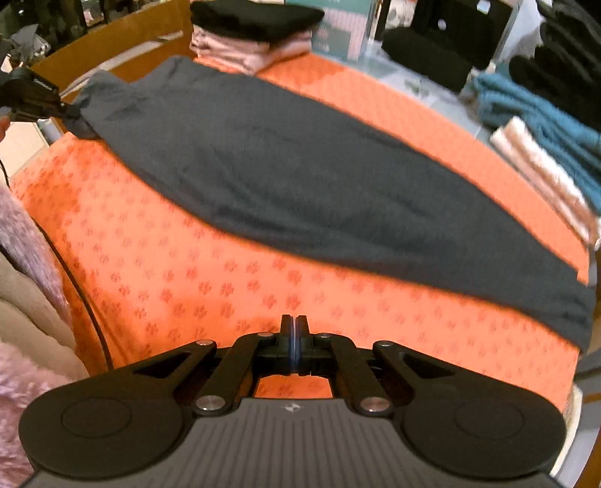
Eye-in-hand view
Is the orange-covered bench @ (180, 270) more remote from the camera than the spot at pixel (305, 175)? No
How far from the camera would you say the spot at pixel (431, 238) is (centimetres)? Roughly 25.4 cm
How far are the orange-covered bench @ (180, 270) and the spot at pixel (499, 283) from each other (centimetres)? Roughly 31.5 cm
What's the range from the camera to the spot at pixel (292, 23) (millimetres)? Roughly 322 mm
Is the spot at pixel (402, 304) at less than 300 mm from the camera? Yes
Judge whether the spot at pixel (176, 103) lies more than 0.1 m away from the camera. Yes
